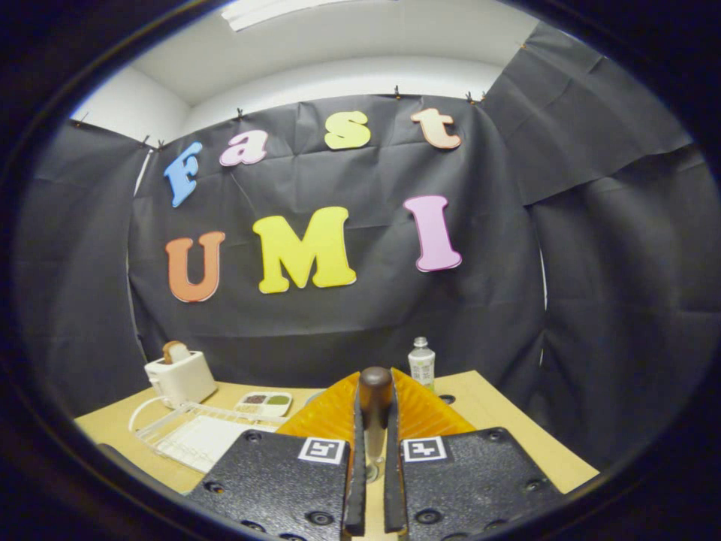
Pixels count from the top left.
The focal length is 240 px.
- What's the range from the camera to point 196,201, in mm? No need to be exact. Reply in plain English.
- The camera is separated from point 196,201 by 805 mm.
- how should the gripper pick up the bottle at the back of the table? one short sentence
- Grip it around the middle of the body with light pressure and keep it upright.
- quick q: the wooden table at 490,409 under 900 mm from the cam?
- Yes
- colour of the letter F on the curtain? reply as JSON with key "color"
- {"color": "blue"}
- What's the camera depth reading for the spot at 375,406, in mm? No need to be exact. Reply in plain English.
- Along the camera's viewing axis, the spot at 375,406 is 97 mm out.
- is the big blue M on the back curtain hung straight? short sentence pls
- The big M on the curtain is yellow, not blue, and it's tilted slightly.
